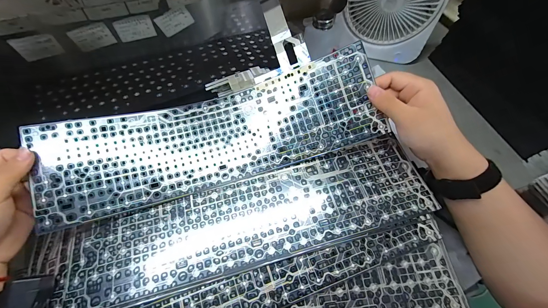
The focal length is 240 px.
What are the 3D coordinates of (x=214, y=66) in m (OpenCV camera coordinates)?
(-0.108, -0.160, 0.446)

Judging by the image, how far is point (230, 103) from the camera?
1.121 ft

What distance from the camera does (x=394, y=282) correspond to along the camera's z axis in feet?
0.884

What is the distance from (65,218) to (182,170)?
131 mm

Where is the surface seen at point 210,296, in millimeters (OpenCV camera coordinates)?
(-67, 151, 257)

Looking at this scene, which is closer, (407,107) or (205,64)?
(407,107)

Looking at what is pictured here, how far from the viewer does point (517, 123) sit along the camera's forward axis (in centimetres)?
41.5

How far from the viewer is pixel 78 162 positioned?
0.284 m

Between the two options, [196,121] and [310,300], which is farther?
[196,121]

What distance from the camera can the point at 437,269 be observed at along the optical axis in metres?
0.274

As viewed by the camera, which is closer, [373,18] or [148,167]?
[148,167]

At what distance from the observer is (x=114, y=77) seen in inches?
17.58

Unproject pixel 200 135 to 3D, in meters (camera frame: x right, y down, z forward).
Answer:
(-0.099, -0.025, 0.329)

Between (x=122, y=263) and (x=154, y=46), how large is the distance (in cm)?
40.3

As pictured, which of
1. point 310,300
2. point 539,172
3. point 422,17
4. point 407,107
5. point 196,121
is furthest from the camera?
point 422,17

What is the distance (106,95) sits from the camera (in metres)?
0.423

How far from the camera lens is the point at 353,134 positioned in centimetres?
31.8

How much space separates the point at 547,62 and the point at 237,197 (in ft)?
1.538

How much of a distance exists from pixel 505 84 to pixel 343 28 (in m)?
0.299

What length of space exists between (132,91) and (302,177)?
1.098ft

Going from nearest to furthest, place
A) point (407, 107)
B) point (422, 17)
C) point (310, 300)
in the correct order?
1. point (310, 300)
2. point (407, 107)
3. point (422, 17)

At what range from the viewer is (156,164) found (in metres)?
0.309

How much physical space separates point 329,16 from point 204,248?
17.42 inches
